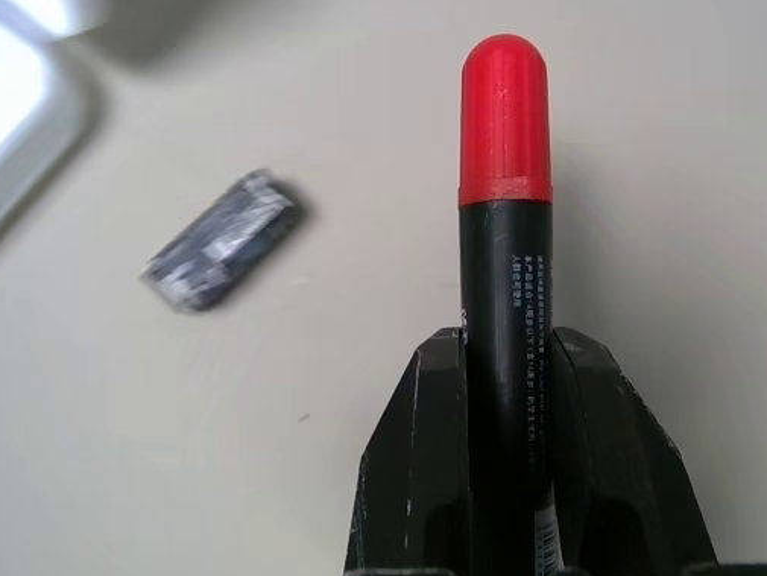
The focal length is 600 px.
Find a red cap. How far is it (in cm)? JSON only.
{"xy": [506, 166], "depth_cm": 10.7}
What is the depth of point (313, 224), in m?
0.18
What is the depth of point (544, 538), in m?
0.11
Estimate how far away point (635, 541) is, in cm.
7.3
